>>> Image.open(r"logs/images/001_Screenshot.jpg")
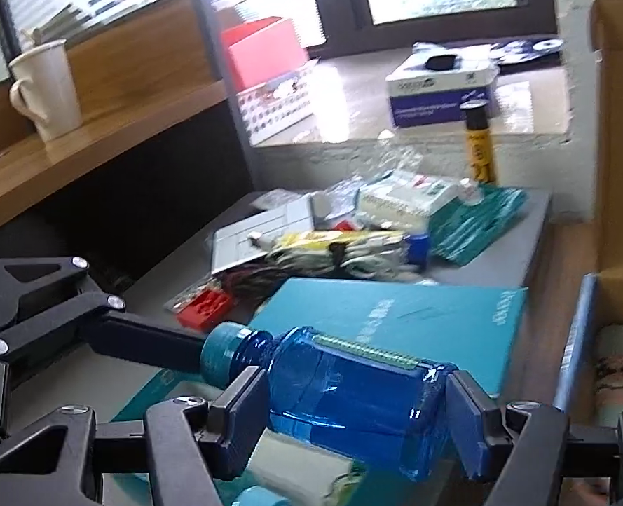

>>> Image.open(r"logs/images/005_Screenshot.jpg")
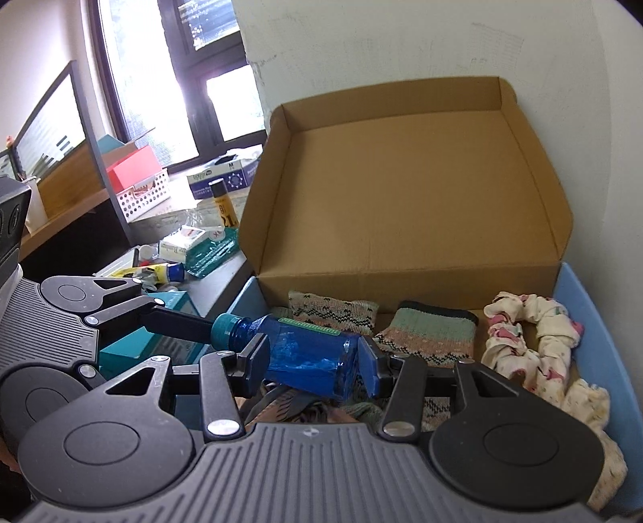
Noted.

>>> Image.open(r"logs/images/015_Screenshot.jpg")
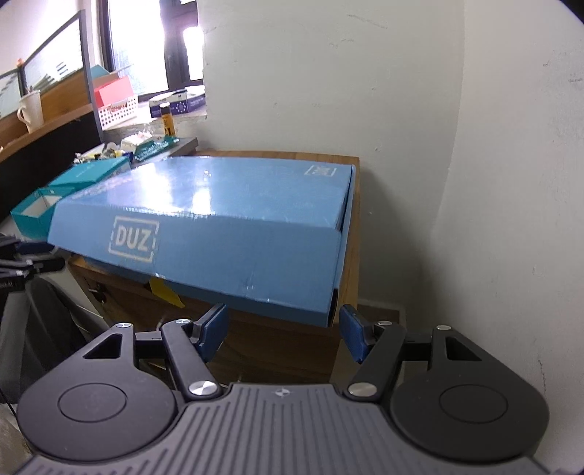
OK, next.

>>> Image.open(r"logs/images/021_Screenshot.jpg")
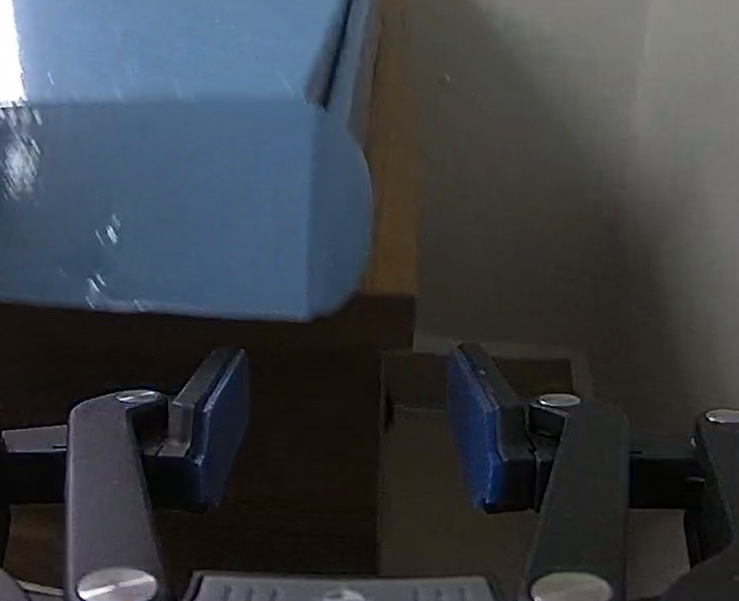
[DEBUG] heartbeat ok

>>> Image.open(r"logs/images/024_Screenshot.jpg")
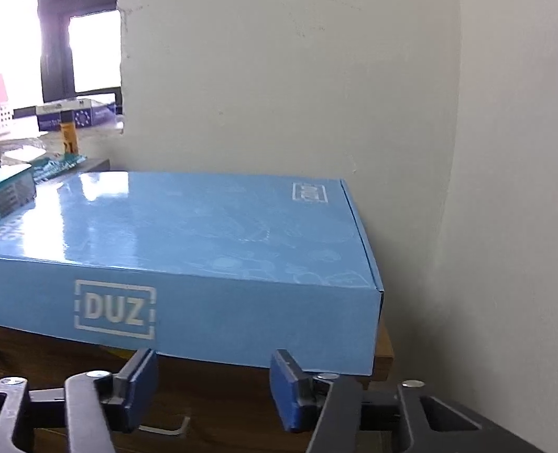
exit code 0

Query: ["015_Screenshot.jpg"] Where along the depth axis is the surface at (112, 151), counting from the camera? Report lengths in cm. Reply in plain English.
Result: Looks like 44.7 cm.
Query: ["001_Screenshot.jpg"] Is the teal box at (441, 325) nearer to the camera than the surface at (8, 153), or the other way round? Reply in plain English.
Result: The teal box at (441, 325) is the nearer one.
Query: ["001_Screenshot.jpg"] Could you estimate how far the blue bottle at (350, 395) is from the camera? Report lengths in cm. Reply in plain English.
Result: Roughly 13.2 cm.
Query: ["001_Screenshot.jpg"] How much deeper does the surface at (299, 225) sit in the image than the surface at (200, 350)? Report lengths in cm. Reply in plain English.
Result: By about 29.9 cm.
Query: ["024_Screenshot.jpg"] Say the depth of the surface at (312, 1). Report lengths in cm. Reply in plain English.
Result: Estimated at 54.5 cm.
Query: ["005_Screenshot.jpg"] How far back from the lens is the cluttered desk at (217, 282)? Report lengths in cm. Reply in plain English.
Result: Maybe 38.0 cm.
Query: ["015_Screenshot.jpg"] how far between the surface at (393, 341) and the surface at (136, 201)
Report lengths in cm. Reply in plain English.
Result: About 23.2 cm, straight-line.
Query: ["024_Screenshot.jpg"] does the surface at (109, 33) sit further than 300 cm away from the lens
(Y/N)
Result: N
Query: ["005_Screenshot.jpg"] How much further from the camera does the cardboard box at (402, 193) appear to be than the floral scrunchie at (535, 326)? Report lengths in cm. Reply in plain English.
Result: 9.8 cm.
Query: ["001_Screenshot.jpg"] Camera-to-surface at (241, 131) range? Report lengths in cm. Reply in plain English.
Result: I'd estimate 69.8 cm.
